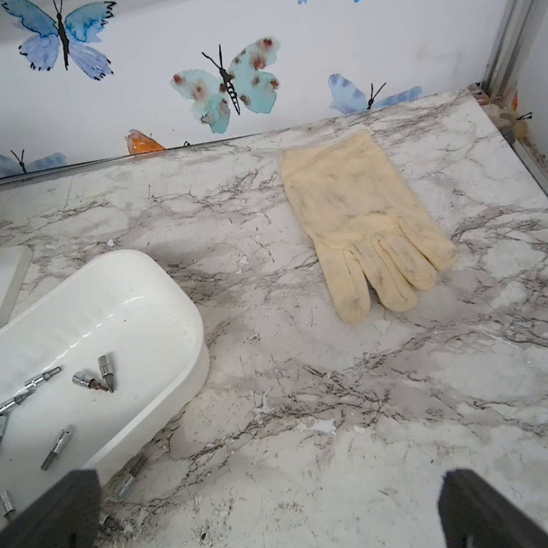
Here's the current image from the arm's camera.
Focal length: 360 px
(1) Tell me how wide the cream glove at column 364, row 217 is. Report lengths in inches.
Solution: 5.0 inches
